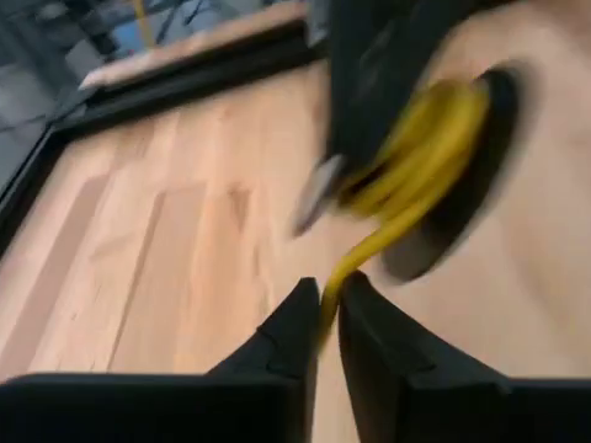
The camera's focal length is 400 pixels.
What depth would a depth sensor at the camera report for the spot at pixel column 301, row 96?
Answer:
The z-distance from the camera to the spot at pixel column 301, row 96 is 35.0 centimetres.
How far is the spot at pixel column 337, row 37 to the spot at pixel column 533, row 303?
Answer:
distance from the spot at pixel column 337, row 37 to the spot at pixel column 533, row 303 is roughly 15.4 centimetres
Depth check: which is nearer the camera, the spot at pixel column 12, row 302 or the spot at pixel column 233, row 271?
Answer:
Of the spot at pixel column 12, row 302 and the spot at pixel column 233, row 271, nearest the camera position is the spot at pixel column 233, row 271.
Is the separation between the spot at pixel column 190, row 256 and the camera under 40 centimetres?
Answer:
Yes.
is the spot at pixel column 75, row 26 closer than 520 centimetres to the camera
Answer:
Yes.
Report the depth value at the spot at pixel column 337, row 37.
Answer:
The estimated depth of the spot at pixel column 337, row 37 from the camera is 9.2 centimetres.
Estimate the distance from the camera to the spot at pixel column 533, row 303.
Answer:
In this image, the depth of the spot at pixel column 533, row 303 is roughly 17.9 centimetres.
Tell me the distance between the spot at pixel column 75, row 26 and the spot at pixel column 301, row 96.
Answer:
The real-world distance between the spot at pixel column 75, row 26 and the spot at pixel column 301, row 96 is approximately 237.7 centimetres.
